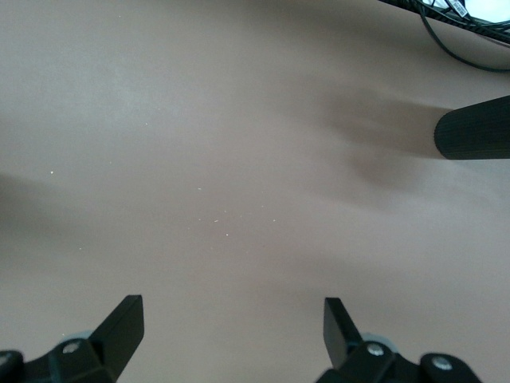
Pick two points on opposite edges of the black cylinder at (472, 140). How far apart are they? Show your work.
Physical span ≈ 8.6 cm
Endpoints: (472, 106), (472, 159)
Span in pixels = 159 − 106 = 53 px
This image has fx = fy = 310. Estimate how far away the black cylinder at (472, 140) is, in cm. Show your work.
Depth = focal length × physical span / span in pixels = 310 × 8.6 / 53 = 50.3 cm
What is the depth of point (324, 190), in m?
0.59
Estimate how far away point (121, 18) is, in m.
0.54
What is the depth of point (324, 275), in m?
0.60
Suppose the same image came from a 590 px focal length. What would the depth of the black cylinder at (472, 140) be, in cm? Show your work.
Depth = focal length × physical span / span in pixels = 590 × 8.6 / 53 = 95.7 cm
